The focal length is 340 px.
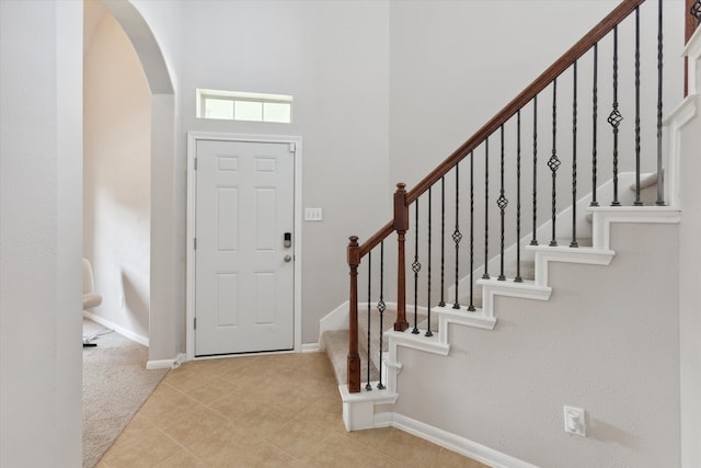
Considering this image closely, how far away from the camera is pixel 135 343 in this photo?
3557 mm

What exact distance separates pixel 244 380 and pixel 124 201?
2.43m

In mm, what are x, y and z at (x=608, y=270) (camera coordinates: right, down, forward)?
(1126, 158, 1485)

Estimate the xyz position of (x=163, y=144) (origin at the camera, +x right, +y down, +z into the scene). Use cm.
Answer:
(-160, -77, 291)

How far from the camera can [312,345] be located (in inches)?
131

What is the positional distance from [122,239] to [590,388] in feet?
14.0

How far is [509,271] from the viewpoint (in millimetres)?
2508

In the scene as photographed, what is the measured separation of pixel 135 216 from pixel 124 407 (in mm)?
2001

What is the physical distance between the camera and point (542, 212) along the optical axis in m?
2.73

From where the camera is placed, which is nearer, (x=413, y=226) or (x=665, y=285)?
(x=665, y=285)

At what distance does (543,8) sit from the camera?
8.97 ft

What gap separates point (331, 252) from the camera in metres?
3.41

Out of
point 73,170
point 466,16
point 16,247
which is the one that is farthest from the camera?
point 466,16

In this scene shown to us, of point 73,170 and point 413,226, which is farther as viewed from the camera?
point 413,226

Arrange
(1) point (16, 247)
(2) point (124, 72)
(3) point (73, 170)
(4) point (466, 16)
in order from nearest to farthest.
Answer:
(1) point (16, 247) → (3) point (73, 170) → (4) point (466, 16) → (2) point (124, 72)

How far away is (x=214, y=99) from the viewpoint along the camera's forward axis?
329 cm

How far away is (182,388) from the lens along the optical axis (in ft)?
8.55

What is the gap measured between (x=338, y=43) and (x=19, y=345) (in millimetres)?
3343

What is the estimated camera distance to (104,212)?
395cm

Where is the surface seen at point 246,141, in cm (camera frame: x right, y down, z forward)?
(-97, -86, 320)

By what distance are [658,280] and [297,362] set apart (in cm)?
261

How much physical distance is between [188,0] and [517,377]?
3.92 m

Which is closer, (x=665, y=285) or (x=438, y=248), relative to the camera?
(x=665, y=285)
